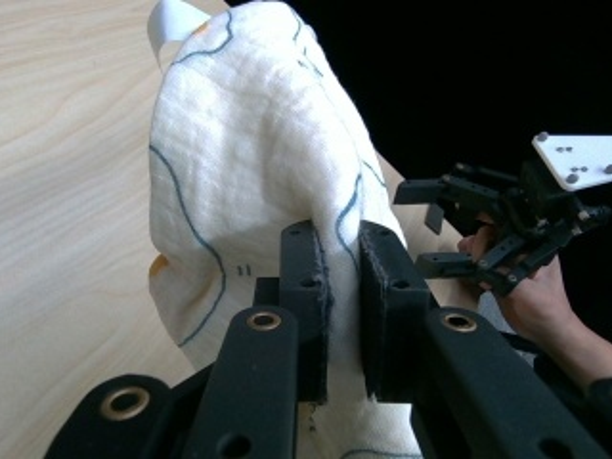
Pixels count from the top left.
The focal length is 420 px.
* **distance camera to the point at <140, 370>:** 21.2 centimetres
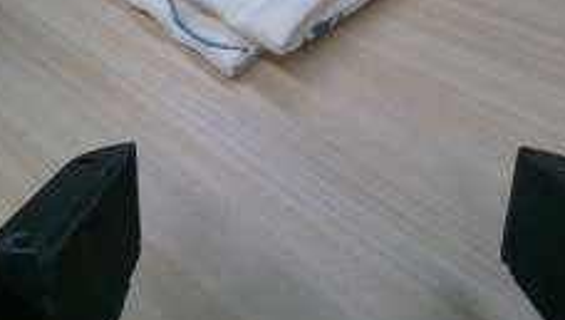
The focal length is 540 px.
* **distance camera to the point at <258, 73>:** 15.5 centimetres
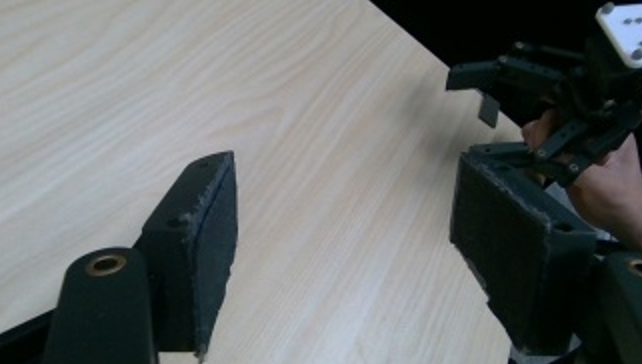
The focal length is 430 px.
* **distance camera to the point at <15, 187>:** 21.5 centimetres
